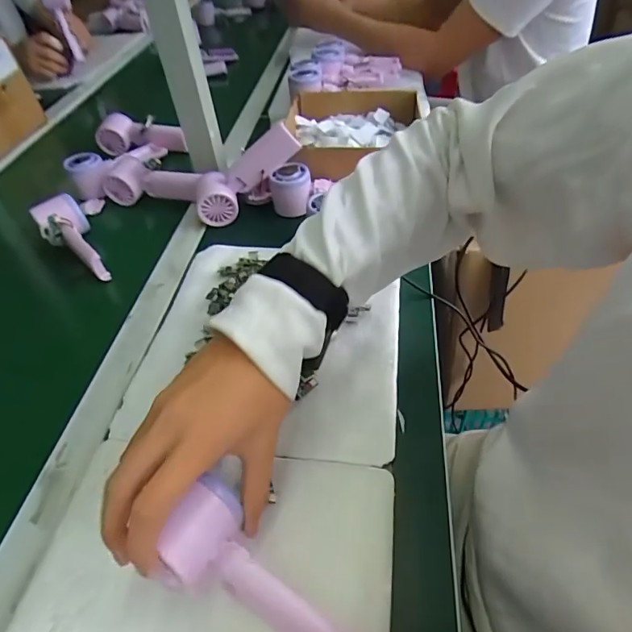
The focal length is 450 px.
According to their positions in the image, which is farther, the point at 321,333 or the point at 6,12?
the point at 6,12

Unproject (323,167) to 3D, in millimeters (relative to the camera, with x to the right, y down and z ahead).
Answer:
(10, -202, 609)

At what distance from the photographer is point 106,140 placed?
748 millimetres

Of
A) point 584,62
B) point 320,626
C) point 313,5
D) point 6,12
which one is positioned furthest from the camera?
point 6,12

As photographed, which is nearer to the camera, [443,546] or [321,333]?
[321,333]

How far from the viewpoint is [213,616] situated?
0.960 feet

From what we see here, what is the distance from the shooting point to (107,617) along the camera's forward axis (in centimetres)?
29.6

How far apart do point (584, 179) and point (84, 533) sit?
41.5cm

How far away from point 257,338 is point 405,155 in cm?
17.3

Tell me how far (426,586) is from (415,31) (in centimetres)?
96.7

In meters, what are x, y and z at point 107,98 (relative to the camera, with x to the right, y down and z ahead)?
(-0.499, -0.521, 1.075)

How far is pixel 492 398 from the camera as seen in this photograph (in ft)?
2.363

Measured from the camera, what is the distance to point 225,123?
1.083m

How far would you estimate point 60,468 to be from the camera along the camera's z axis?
0.383 m

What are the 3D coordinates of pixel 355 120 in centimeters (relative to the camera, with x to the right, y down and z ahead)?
(6.0, -30.0, 68.8)

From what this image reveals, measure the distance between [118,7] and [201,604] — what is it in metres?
1.440

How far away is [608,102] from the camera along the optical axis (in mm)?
244

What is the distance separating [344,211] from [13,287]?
2.330 feet

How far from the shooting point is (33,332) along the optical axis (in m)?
0.785

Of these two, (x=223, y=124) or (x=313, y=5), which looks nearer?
(x=313, y=5)

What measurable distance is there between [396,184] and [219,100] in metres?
0.857

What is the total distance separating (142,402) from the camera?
0.410m

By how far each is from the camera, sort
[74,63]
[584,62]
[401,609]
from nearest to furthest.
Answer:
[584,62] < [401,609] < [74,63]
